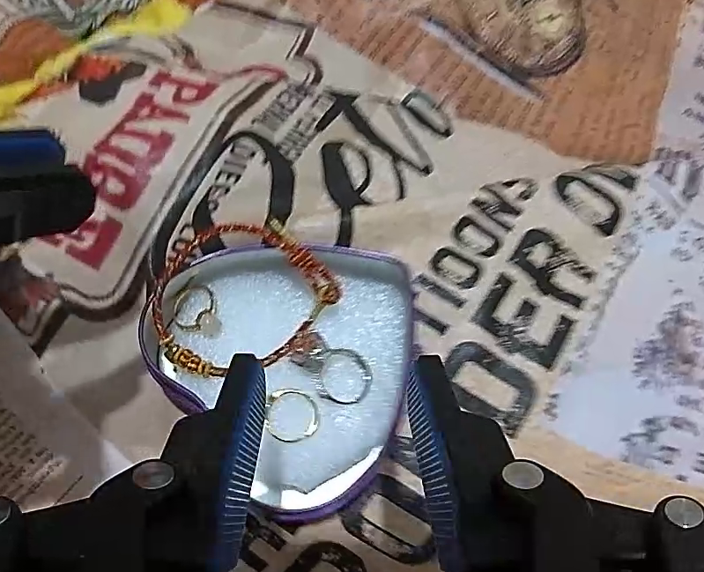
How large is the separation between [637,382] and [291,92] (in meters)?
0.232

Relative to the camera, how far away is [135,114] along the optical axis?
0.251m

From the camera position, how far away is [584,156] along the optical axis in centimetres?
36.1

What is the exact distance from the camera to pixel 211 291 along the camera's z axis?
20.5cm

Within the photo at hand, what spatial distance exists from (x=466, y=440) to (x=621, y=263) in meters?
0.192

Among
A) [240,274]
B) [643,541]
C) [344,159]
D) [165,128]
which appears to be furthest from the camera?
[344,159]

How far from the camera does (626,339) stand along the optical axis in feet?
0.727

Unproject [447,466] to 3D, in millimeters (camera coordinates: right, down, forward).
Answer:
(16, 31, 88)

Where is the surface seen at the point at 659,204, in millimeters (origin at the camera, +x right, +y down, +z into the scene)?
(170, -42, 264)

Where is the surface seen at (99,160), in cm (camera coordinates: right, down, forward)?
(-12.0, -5.8, 23.4)

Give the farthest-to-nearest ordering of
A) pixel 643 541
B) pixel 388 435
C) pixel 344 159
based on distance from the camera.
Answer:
pixel 344 159 → pixel 388 435 → pixel 643 541

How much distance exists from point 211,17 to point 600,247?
1.094ft

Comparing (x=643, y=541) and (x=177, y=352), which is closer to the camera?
(x=643, y=541)

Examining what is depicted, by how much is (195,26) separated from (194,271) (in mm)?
278

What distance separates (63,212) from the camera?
0.123 meters

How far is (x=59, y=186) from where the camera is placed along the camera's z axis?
118 millimetres

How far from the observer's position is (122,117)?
0.815ft

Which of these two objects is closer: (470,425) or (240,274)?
(470,425)

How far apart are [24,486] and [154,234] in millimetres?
124

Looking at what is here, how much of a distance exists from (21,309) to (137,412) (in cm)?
6.8

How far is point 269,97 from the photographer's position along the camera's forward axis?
27.8 centimetres

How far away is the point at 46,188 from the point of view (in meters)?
0.115

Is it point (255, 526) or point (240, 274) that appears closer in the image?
point (255, 526)
